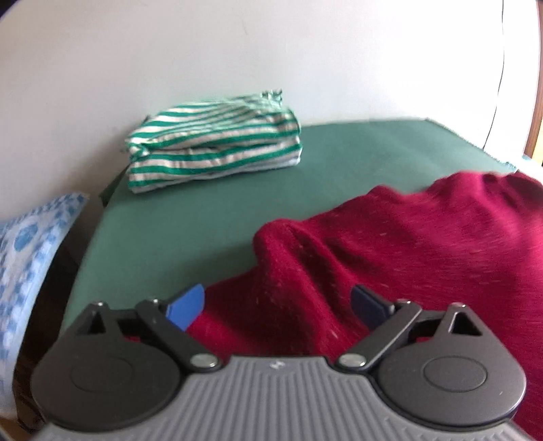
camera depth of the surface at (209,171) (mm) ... 307
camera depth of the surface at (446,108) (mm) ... 583
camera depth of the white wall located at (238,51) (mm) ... 399
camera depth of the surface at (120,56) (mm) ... 326
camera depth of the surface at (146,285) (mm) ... 175
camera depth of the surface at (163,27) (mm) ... 320
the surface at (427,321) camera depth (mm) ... 77
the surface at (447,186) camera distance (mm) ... 265
